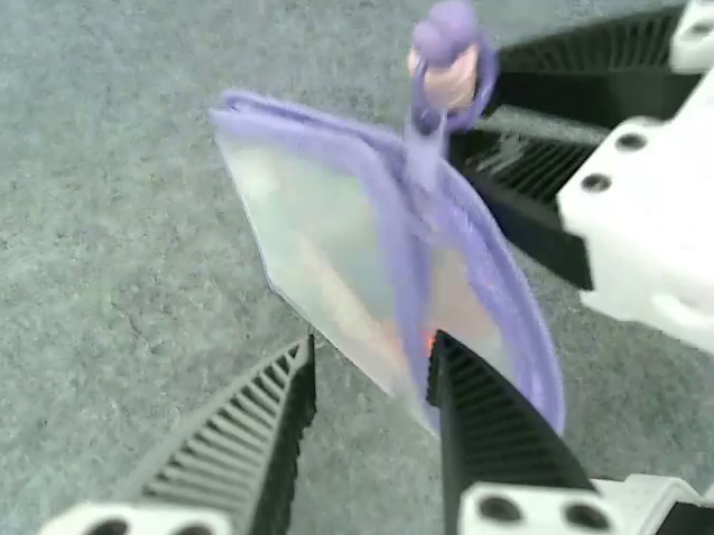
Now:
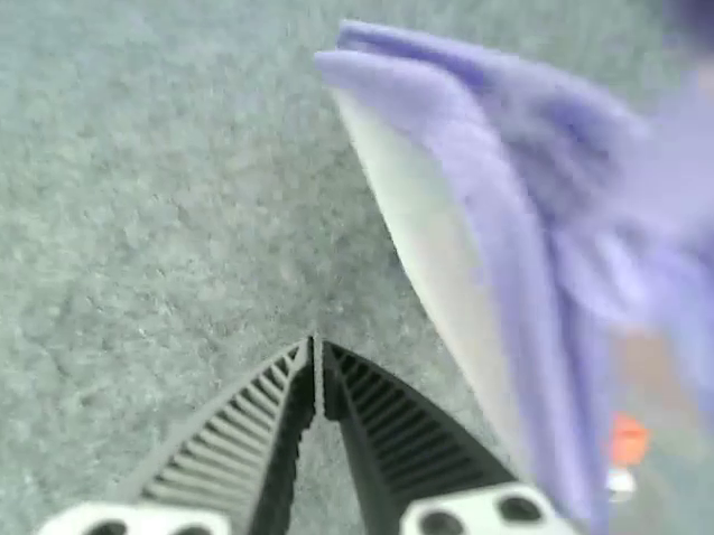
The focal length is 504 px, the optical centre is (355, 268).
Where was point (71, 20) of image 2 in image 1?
[130, 76]
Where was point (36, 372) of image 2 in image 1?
[117, 330]
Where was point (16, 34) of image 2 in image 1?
[90, 87]
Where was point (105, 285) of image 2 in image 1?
[164, 268]
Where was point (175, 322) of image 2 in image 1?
[216, 293]
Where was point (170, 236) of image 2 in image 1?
[211, 231]
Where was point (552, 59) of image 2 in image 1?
hidden
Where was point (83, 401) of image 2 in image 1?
[152, 350]
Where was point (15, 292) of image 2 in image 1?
[99, 274]
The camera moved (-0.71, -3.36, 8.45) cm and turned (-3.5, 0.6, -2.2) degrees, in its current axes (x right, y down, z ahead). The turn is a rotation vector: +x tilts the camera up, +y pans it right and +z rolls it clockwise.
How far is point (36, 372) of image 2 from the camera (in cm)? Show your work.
Same point in image 1: (117, 330)
Lens distortion: small
Without the rotation = (117, 330) rotated by (3.5, -0.6, 2.2) degrees = (110, 290)
Disparity in y = 290 - 372 = -82 px
Pixels from centre = 290 - 268 = 22 px
Depth = (focal length * move down - pixels from centre * move ahead) / disparity = (504 * (-3.36) - 22 * 8.45) / (-82) = (-1693.44 - 185.9) / (-82) = -1879.34 / (-82) = 22.9 cm
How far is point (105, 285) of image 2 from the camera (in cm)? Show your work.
Same point in image 1: (164, 268)
Lens distortion: small
Without the rotation = (164, 268) rotated by (3.5, -0.6, 2.2) degrees = (158, 230)
Disparity in y = 230 - 285 = -55 px
Pixels from centre = 230 - 268 = -38 px
Depth = (focal length * move down - pixels from centre * move ahead) / disparity = (504 * (-3.36) - (-38) * 8.45) / (-55) = (-1693.44 - (-321.1)) / (-55) = -1372.34 / (-55) = 25.0 cm
